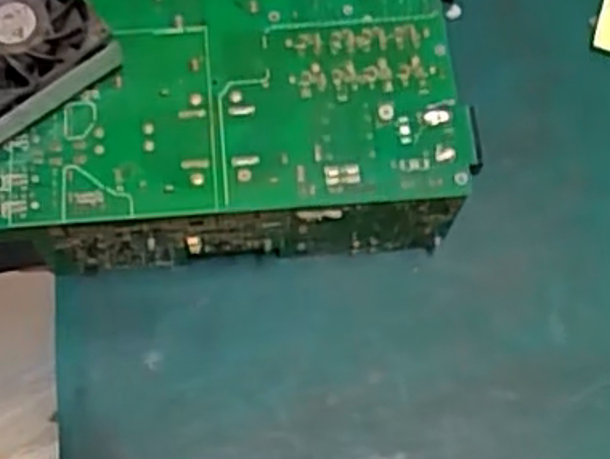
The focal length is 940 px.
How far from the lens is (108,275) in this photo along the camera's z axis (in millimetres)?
675

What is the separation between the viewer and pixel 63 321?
0.668m

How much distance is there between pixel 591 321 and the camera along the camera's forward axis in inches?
26.67

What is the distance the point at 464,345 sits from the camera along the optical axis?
671 millimetres

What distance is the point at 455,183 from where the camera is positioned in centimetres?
59.4

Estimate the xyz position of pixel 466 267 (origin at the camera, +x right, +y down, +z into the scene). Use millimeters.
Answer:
(116, 27, 686)

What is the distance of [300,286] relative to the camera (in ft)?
2.222

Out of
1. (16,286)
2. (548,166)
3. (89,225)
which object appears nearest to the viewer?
(89,225)

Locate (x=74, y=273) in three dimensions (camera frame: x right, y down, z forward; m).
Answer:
(-0.168, 0.032, 0.674)

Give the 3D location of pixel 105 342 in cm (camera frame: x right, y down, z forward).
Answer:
(-14.3, 8.1, 66.3)

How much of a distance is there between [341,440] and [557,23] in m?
0.379

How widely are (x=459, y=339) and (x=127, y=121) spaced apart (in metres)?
0.278

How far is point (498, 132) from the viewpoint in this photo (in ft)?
2.397

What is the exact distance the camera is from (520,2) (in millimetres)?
778

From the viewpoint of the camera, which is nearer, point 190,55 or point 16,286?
point 190,55

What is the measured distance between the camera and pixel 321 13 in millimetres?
632

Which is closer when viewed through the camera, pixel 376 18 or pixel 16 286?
pixel 376 18

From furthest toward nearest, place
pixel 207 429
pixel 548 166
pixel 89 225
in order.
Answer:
pixel 548 166, pixel 207 429, pixel 89 225

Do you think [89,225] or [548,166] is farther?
[548,166]

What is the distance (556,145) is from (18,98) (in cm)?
40.5

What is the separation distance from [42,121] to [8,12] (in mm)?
72

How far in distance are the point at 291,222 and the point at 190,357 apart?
12.8 centimetres

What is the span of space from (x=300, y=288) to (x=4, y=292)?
34.82 inches
